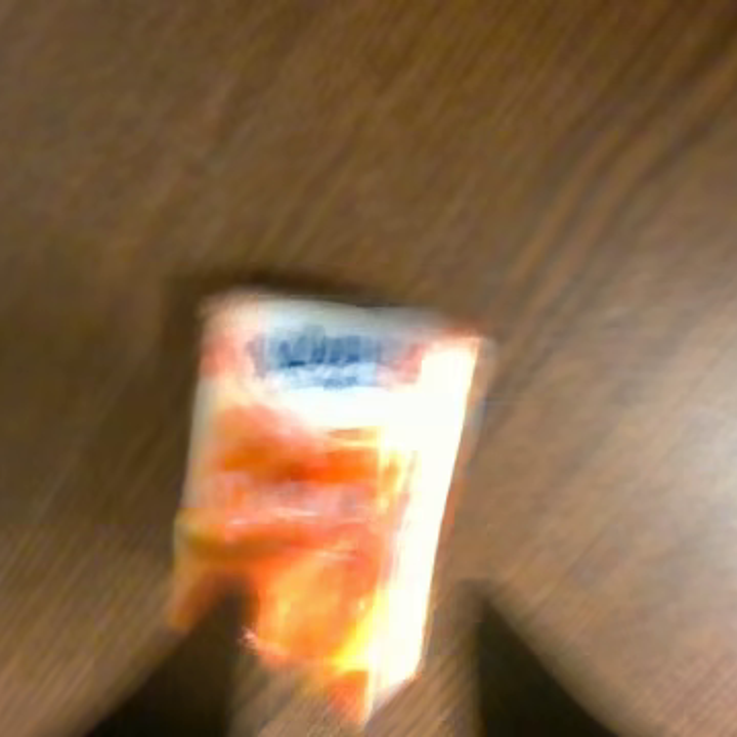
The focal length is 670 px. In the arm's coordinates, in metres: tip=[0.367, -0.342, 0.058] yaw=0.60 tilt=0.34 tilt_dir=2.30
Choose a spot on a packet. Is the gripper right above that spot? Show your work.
Packet: pixel (340, 385)
Spot straight below the gripper: (358, 525)
Gap right in the image ~ -0.004 m
Gap up in the image ~ 0.028 m
Image right, in the arm's axes = (cos(yaw), sin(yaw)) = (cos(0.60), sin(0.60)) = (0.825, 0.565)
Image up, in the arm's axes = (-sin(yaw), cos(yaw)) = (-0.565, 0.825)
Move = gap right * image right + gap up * image up = -0.004 * (0.825, 0.565) + 0.028 * (-0.565, 0.825) = (-0.019, 0.021) m
New position = tip + move = (0.367, -0.342) + (-0.019, 0.021) = (0.348, -0.321) m
Distance to move = sqrt((-0.019)**2 + 0.021**2) = 0.028 m
Lined up (within 0.02 m)? 0.028 >= 0.02, so no
